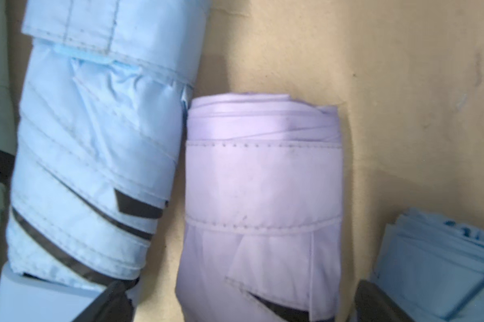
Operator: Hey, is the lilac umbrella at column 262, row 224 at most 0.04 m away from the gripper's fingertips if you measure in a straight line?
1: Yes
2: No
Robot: 1
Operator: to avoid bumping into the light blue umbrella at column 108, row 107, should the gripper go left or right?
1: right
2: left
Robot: 1
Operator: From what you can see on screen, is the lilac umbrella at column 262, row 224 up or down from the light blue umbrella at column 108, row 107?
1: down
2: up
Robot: 1
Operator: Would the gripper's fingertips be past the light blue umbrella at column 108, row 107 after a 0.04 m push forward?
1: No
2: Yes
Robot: 2
